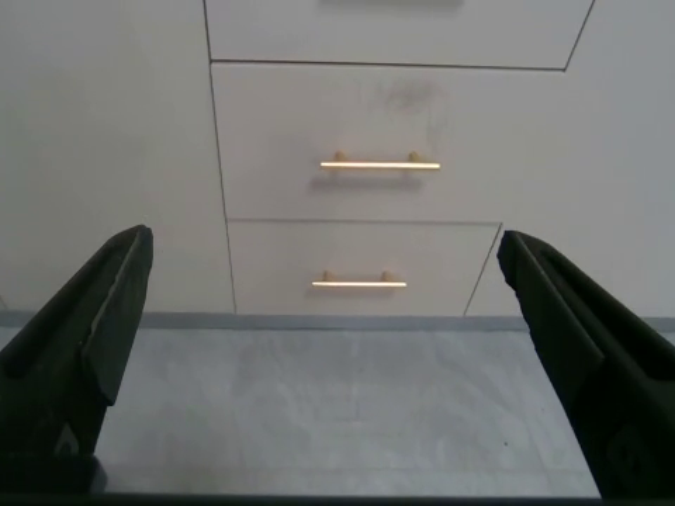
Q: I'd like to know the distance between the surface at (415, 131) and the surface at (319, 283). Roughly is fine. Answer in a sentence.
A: A straight line from the surface at (415, 131) to the surface at (319, 283) would be 29 centimeters long.
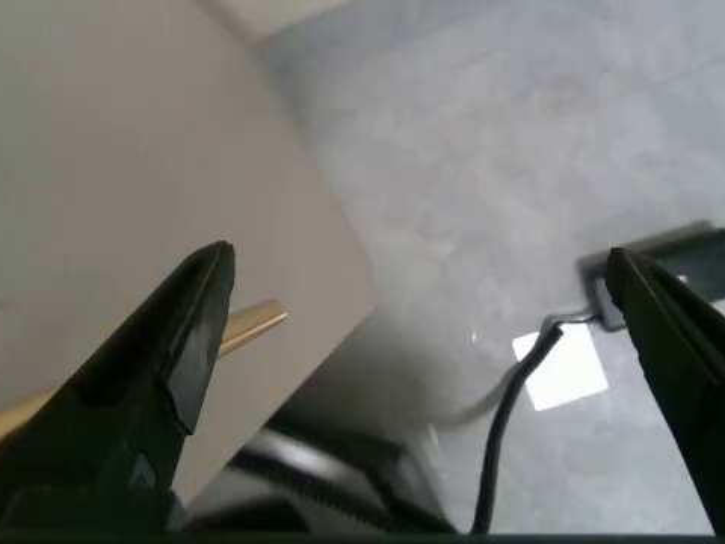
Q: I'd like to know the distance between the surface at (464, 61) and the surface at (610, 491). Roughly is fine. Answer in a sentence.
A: A straight line from the surface at (464, 61) to the surface at (610, 491) would be 72 centimeters long.
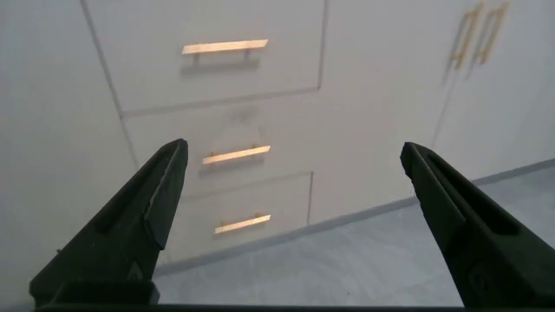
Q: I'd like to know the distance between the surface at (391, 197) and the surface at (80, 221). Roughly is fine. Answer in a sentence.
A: A straight line from the surface at (391, 197) to the surface at (80, 221) would be 90 centimeters long.
